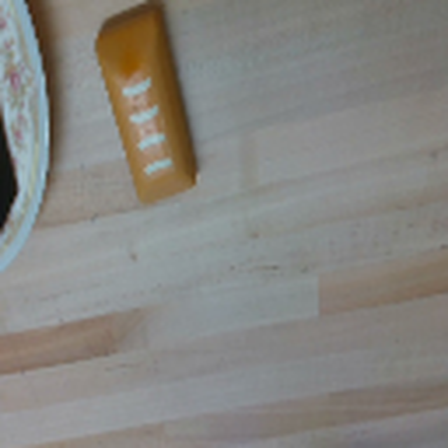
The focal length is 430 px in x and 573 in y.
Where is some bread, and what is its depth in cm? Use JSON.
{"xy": [145, 103], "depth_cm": 31.0}
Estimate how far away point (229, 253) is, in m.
0.380
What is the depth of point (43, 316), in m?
0.405
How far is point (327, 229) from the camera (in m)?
0.372
